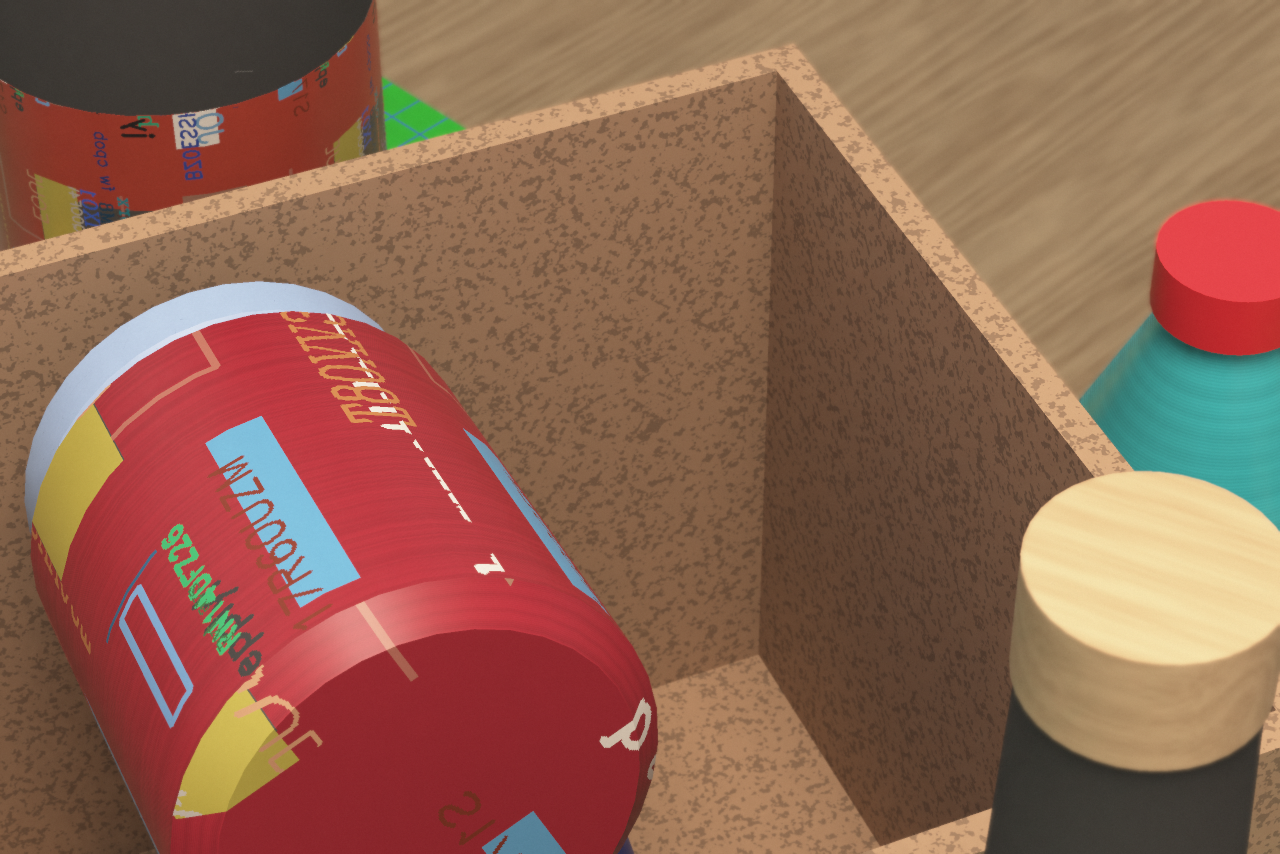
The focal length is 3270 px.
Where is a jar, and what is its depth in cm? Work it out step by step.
Pixel: (322, 597)
Edge pixels: (94, 716), (535, 510)
Span in the image = sqrt((535 - 94)**2 + (716 - 510)**2) = 487 px
True span ~ 8.3 cm
Depth = focal length * true span / span in the image = 3270 * 8.3 / 487 = 55.7 cm
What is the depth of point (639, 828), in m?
0.720
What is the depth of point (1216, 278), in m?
0.607
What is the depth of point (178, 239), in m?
0.612
